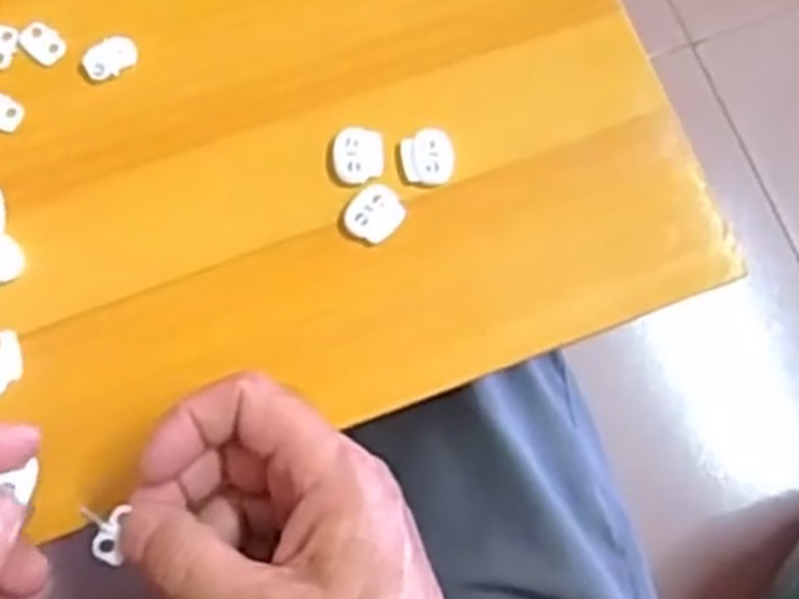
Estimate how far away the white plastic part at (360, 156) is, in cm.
41.5
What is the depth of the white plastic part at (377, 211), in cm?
40.9
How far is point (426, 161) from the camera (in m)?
0.412
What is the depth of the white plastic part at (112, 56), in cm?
42.4
